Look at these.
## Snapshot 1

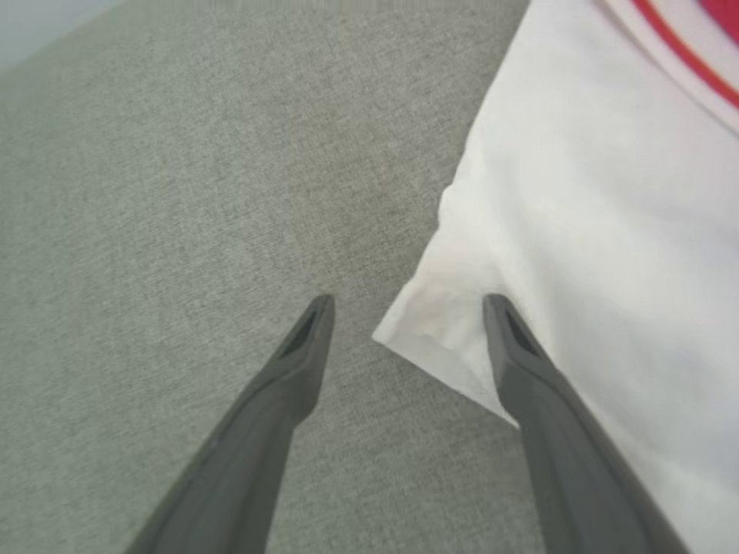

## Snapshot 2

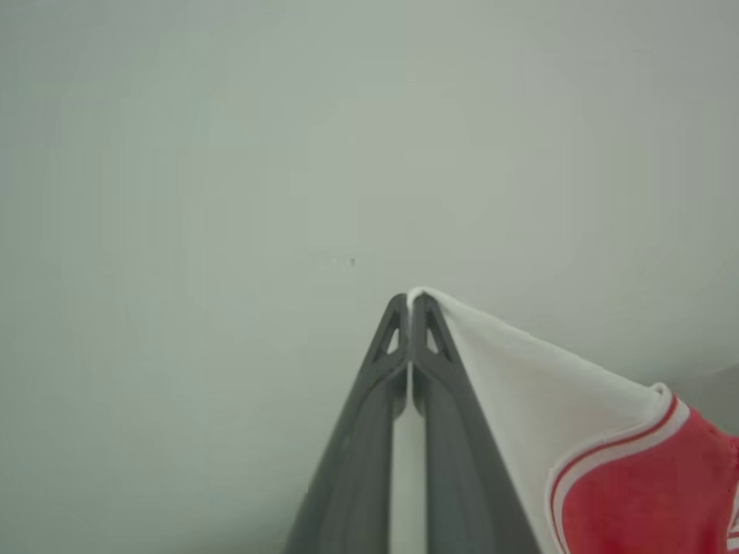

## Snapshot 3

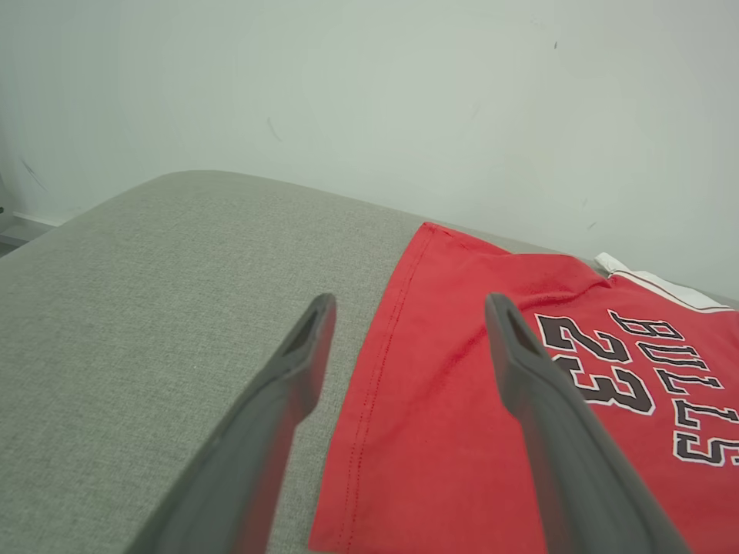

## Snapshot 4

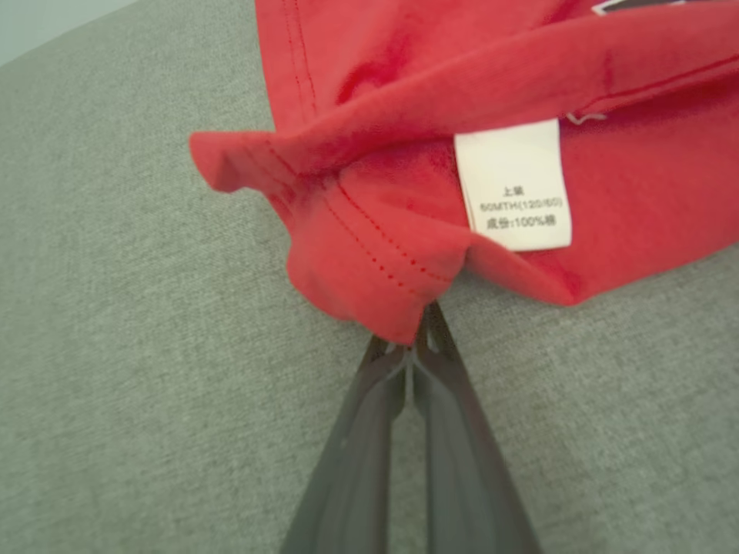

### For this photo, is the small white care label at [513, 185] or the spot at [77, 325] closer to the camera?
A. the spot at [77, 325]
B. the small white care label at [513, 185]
B.

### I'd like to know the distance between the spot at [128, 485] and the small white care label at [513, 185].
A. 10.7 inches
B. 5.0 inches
B.

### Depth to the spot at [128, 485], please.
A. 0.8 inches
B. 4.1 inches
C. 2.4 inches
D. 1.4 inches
B.

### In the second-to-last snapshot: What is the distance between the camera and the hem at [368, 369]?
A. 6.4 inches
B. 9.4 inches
B.

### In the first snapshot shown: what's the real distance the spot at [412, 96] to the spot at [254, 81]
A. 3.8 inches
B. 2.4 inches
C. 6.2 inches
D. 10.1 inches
B.

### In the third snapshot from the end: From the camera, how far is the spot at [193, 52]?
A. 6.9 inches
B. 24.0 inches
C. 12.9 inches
C.

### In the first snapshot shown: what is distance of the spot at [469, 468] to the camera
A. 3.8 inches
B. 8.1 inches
A.

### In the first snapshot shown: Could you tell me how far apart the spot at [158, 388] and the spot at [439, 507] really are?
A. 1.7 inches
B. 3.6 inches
B.

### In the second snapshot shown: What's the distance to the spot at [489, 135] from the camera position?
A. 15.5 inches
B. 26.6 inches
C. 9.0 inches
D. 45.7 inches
A.

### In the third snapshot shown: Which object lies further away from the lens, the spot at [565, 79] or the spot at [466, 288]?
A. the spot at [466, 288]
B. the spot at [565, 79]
B.

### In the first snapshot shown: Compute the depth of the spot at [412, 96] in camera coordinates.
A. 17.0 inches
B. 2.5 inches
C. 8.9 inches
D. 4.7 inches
D.

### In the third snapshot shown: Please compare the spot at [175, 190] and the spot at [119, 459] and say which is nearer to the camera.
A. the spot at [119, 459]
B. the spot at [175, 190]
A.

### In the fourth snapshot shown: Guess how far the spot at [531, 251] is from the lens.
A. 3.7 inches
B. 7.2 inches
A.

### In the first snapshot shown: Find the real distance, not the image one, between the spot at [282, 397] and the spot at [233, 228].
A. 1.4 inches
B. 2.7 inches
B.

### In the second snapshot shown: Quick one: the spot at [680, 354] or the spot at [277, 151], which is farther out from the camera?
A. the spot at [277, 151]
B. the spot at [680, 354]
B.

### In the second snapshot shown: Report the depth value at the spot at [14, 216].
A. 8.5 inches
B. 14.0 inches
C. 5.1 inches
B.

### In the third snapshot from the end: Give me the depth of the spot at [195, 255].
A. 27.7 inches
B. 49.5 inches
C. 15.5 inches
C.

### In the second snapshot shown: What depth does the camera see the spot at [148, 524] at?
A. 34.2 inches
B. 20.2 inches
B.

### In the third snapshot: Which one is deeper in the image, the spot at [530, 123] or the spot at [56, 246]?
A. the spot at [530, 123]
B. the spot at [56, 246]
A.

